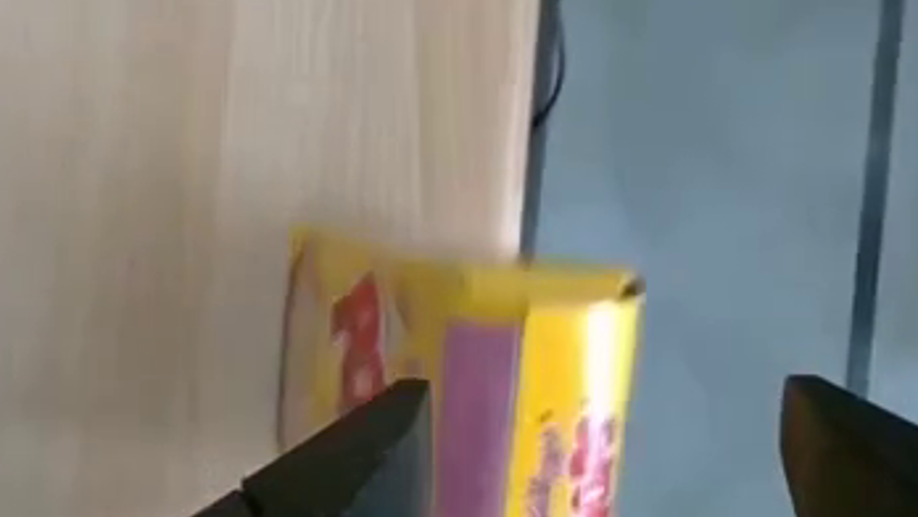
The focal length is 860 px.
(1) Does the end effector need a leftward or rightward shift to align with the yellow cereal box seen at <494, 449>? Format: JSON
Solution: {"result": "left"}
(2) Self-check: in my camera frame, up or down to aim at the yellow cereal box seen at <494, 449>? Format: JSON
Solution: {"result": "down"}
